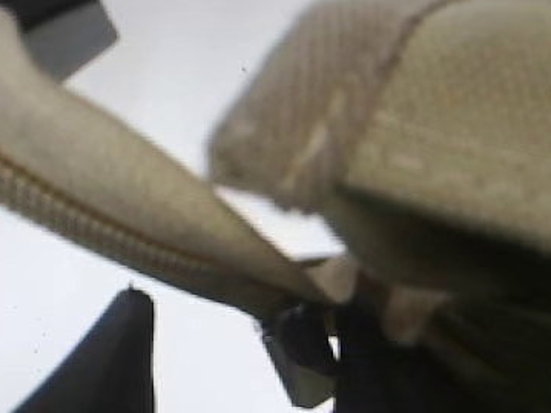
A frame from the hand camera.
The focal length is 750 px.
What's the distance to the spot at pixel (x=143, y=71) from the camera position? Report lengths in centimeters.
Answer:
Approximately 27.3 cm.
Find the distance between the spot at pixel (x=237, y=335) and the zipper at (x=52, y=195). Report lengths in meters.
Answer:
Just about 0.215 m.
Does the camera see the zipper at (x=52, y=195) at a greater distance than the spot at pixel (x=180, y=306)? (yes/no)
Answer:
no
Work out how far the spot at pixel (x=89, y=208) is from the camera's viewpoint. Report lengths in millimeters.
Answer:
81 mm from the camera.
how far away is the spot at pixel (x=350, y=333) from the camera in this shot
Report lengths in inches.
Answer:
It's roughly 4.1 in from the lens.
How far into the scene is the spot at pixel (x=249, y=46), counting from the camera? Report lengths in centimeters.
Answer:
It's about 25.9 cm away.
